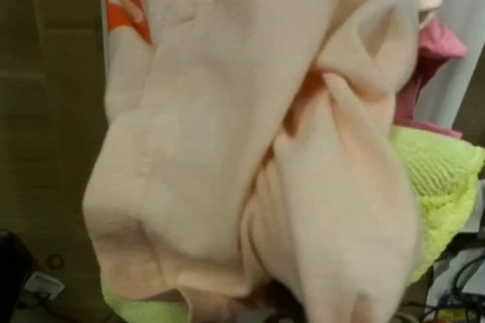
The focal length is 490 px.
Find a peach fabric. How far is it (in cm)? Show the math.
Position in the image: (207, 145)
Edges: (84, 195), (413, 195)
Apparent span = 413 - 84 = 329 px
True span: about 8.9 cm
Depth = focal length * true span / apparent span = 490 * 8.9 / 329 = 13.3 cm
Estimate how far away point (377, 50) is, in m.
0.130
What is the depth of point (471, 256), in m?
0.960
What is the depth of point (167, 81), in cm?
13.3
